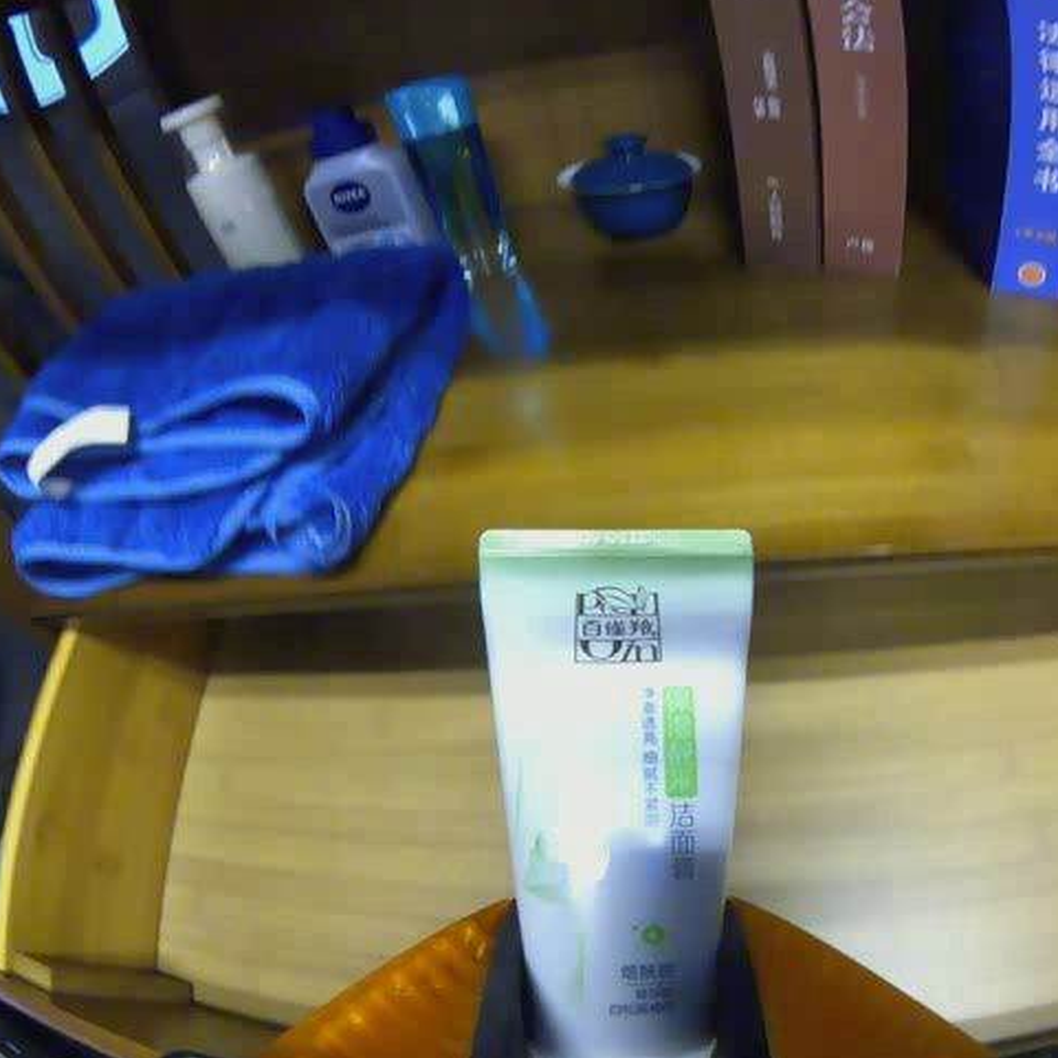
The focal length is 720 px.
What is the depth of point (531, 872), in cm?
11.5
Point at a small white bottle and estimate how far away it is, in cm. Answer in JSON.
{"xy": [234, 194], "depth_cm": 28.2}
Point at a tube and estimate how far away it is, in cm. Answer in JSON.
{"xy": [616, 605], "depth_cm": 11.1}
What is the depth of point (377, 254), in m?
0.28
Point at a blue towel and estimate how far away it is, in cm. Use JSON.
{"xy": [265, 524], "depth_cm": 22.9}
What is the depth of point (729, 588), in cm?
11.0
